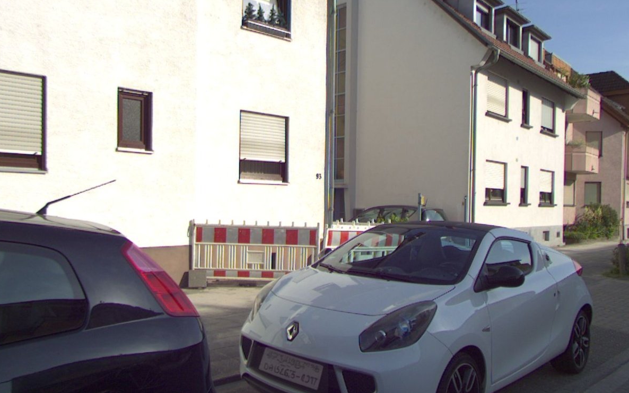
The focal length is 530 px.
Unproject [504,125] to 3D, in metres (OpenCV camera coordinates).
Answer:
(6.19, -2.24, 18.19)

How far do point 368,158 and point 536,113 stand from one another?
6769 mm

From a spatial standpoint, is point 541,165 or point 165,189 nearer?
point 165,189

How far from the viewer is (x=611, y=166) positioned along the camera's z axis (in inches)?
1246

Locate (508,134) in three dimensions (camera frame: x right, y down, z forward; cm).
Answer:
(637, -198, 1837)

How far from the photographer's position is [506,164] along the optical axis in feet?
61.1

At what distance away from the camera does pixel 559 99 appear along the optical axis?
74.2 feet

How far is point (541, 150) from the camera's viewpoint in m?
20.9

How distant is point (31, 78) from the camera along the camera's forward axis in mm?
6930

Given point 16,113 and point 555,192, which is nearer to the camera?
point 16,113

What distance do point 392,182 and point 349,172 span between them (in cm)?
161

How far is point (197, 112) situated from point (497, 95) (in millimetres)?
12005

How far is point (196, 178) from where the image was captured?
9012 mm

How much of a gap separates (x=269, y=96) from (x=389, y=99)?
8801 millimetres

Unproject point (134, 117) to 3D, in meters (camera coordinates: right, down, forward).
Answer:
(-2.84, -1.20, 8.07)

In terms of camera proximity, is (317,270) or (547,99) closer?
(317,270)

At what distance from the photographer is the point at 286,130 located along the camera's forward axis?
415 inches

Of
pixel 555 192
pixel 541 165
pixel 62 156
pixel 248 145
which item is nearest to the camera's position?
pixel 62 156

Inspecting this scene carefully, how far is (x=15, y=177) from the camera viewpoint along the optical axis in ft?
23.3

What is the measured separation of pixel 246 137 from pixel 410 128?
29.7 feet

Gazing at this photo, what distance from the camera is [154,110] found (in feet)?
26.9

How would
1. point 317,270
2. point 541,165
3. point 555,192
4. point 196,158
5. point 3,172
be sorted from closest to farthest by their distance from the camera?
1. point 317,270
2. point 3,172
3. point 196,158
4. point 541,165
5. point 555,192

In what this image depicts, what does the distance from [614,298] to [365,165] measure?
1022cm
